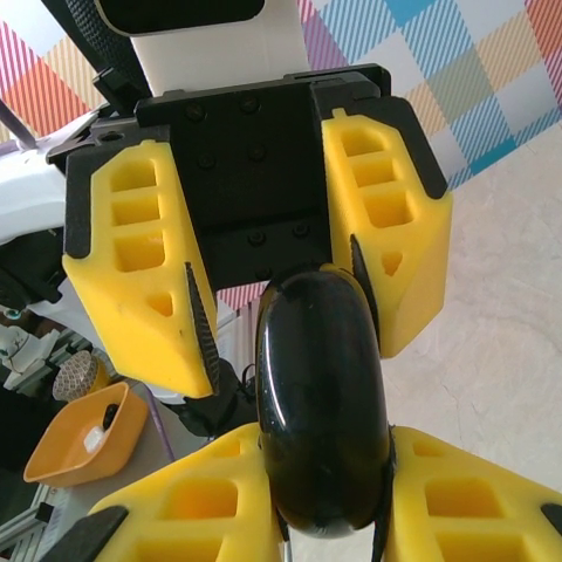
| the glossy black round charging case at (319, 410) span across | 0.02 meters. |
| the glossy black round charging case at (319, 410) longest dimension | 0.04 meters. |
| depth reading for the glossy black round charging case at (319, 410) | 0.06 meters. |
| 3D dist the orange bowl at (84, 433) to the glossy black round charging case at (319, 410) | 1.00 meters. |
